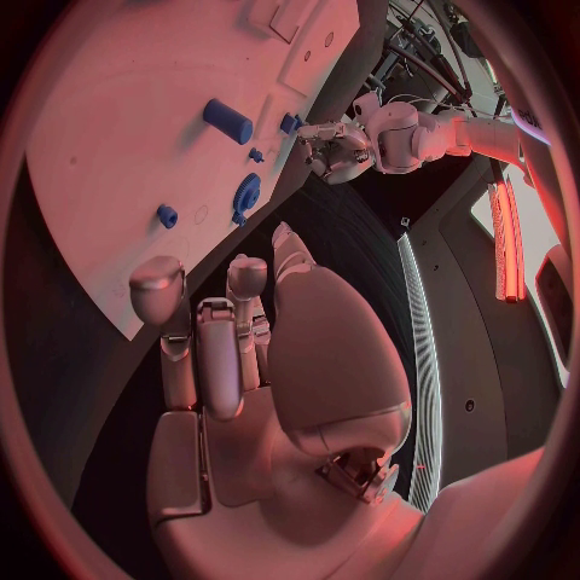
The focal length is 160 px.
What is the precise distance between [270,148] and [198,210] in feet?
0.500

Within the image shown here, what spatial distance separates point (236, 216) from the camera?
0.866 feet

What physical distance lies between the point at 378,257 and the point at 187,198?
1.911 meters

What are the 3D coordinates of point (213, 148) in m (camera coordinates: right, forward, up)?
(-0.067, 0.122, 0.106)

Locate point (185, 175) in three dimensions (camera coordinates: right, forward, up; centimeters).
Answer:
(-8.6, 11.2, 7.8)

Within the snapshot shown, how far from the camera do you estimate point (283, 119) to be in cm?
19.2

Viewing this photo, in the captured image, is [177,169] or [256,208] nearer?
[177,169]

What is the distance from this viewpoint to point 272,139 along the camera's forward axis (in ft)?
0.727

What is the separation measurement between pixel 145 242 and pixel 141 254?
0.010 meters

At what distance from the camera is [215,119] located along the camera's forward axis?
0.086m

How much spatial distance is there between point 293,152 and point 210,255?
0.918 feet

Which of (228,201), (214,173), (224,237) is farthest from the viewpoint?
(224,237)

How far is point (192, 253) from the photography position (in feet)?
0.688

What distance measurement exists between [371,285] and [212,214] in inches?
57.13

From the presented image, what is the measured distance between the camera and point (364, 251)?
1.519 m

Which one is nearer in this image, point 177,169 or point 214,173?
point 177,169

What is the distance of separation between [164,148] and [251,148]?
0.140 metres

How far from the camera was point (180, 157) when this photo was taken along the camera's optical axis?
9.4cm

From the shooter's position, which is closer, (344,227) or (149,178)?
(149,178)

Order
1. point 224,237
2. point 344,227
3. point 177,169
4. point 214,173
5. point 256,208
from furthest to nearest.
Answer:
point 344,227, point 256,208, point 224,237, point 214,173, point 177,169

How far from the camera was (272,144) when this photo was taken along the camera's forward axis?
0.232 m

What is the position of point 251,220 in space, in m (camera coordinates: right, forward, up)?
(-0.083, 0.391, 0.137)

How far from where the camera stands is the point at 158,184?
0.090m
